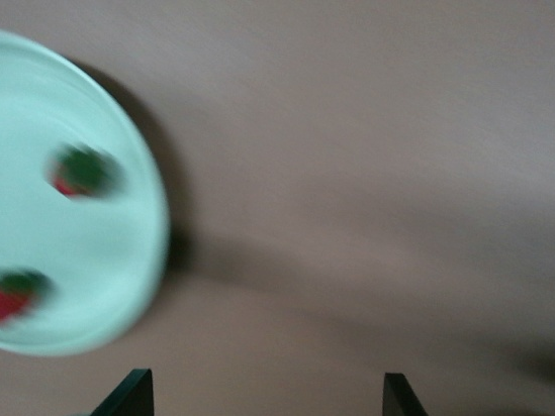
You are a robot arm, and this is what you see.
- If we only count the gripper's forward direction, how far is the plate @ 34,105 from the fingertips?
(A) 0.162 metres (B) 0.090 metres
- B
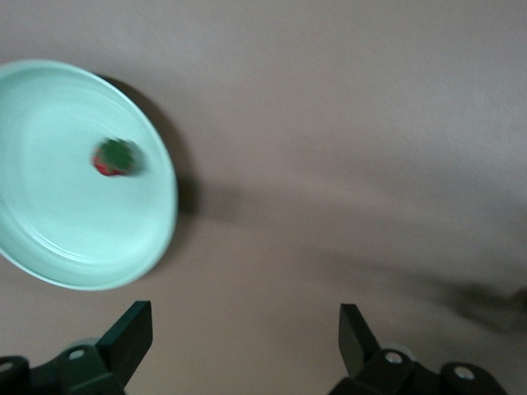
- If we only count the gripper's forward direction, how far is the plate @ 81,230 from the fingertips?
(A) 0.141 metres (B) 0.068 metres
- A
